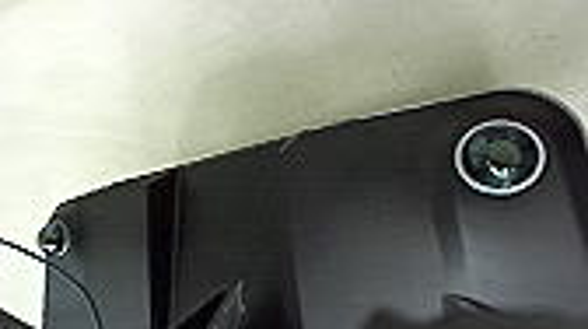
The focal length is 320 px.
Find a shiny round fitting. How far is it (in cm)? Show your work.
Pixel: (498, 155)
Edge pixels: (500, 120), (500, 194)
Apparent size = 194 - 120 = 74 px
Actual size ≈ 5.2 cm
Depth = focal length · actual size / apparent size = 320 · 5.2 / 74 = 22.5 cm
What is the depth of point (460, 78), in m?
0.486
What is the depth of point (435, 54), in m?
0.502
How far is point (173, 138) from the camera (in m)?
0.722
